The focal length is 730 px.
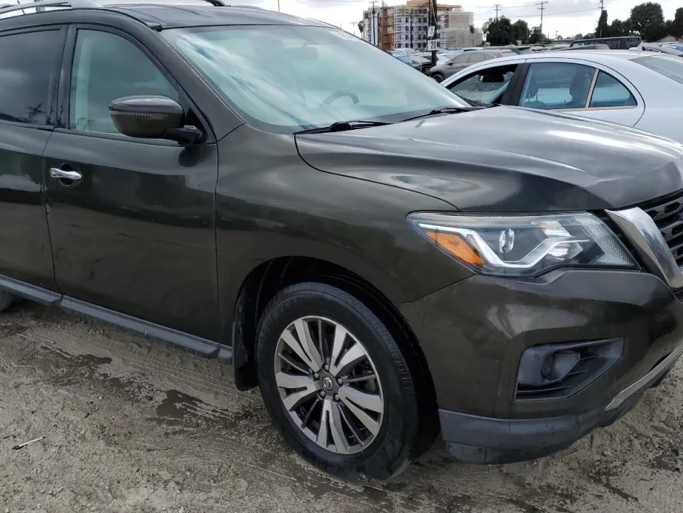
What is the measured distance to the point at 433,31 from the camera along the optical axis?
27.5m

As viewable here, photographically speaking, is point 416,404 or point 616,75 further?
point 616,75

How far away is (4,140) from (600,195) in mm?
2974

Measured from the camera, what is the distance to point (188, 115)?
299cm

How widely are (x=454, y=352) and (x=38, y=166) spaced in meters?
2.33

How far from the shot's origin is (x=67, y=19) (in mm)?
3585

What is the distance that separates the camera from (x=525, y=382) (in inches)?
89.7

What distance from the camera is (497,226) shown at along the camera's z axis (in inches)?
89.7

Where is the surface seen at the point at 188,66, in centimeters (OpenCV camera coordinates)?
(-64, -79, 304)

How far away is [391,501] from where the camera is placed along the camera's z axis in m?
2.73

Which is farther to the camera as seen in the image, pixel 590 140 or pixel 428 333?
pixel 590 140

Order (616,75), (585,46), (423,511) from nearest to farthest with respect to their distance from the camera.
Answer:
(423,511) < (616,75) < (585,46)

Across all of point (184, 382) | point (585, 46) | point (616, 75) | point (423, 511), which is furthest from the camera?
point (585, 46)

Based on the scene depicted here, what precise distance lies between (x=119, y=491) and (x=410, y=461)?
3.72 ft

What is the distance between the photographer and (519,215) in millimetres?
2287

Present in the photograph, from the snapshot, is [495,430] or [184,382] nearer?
[495,430]

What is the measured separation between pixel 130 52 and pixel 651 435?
2.79 metres

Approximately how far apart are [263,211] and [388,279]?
0.59m

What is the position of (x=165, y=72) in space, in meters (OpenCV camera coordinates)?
(-0.75, -0.78, 3.08)

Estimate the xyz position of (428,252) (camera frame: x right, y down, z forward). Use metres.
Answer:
(0.27, -0.01, 2.31)

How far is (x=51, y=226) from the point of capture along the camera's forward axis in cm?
355

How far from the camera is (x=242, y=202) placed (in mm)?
2768

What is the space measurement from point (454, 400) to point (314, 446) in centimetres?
71
